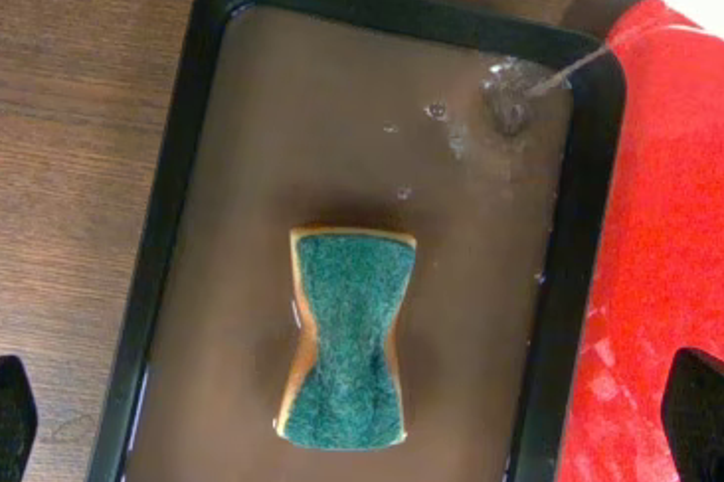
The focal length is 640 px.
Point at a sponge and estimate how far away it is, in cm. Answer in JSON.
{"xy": [341, 413], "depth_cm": 26.6}
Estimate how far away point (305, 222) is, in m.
0.300
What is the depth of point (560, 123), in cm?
31.1
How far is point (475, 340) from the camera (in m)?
0.301
